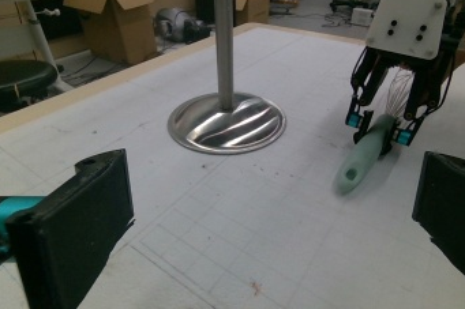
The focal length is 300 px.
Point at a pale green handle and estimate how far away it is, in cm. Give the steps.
Position in the image: (364, 155)
Edge pixels: (355, 146), (376, 161)
Apparent span = √((376 − 355)² + (161 − 146)²) = 26 px
Actual span ≈ 2.4 cm
Distance from the camera = focal length × actual span ÷ apparent span = 300 × 2.4 ÷ 26 = 27.7 cm
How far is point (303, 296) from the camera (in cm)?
19.2
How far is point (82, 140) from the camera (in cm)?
33.8
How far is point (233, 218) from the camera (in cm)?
24.6
